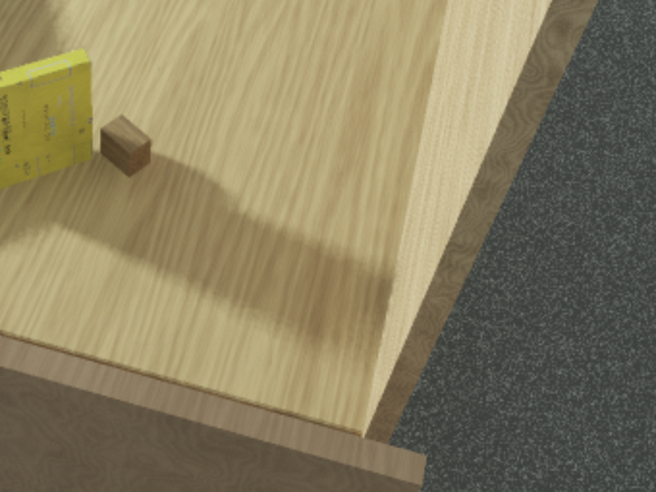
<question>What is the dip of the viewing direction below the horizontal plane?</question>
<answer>about 54 degrees</answer>
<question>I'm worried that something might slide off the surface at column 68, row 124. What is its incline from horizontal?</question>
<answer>about 90 degrees</answer>
